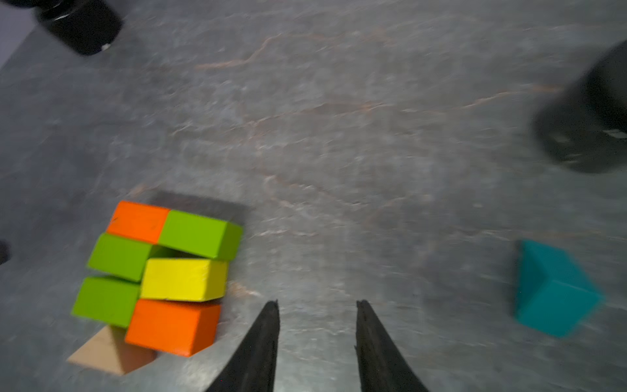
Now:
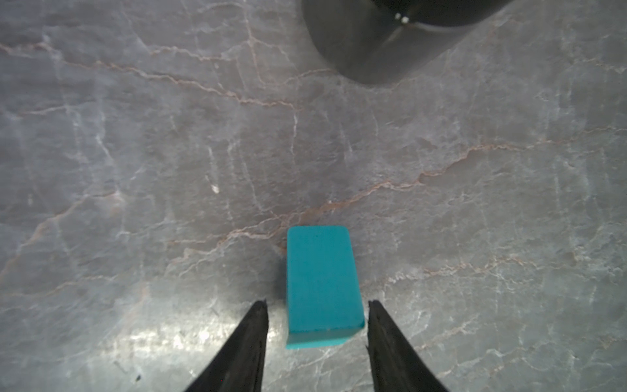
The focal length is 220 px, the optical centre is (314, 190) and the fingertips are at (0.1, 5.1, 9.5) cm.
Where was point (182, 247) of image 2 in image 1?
[454, 229]
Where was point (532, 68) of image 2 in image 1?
out of view
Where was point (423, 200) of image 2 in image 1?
out of view
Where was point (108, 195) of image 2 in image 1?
[423, 194]
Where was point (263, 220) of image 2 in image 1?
[504, 229]
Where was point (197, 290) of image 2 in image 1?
[459, 257]
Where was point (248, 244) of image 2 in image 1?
[493, 240]
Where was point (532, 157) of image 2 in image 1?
out of view
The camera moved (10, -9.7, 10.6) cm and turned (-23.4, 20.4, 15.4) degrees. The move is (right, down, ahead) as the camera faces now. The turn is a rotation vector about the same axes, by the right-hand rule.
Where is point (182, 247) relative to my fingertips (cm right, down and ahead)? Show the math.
Same point in image 1: (454, 229)
Lens distortion: small
With the camera's turn undone = (454, 229) rotated by (23.4, -20.4, -15.4) degrees = (357, 114)
Disparity in x = 357 - 182 = 175 px
Pixels from centre = 357 - 314 = 43 px
Depth = (focal length * move right - pixels from centre * move ahead) / disparity = (220 * 10 - 43 * 10.6) / 175 = (2200 - 455.8) / 175 = 1744.2 / 175 = 10.0 cm
Right of the camera ~ -6.0 cm
Down from the camera ~ 2.4 cm
Offset = (right, down, depth) - fingertips = (-6.0, 2.4, 10.0) - (0.1, 5.1, 9.5) = (-6.1, -2.7, 0.5) cm
Between the fingers? no
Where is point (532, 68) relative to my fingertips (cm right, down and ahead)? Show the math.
Same point in image 1: out of view, so can't triangulate
Estimated depth ~ 12.0 cm
Right of the camera ~ 11.9 cm
Down from the camera ~ -6.2 cm
Offset = (right, down, depth) - fingertips = (11.9, -6.2, 12.0) - (0.1, 5.1, 9.5) = (11.8, -11.3, 2.5) cm
Between the fingers? no
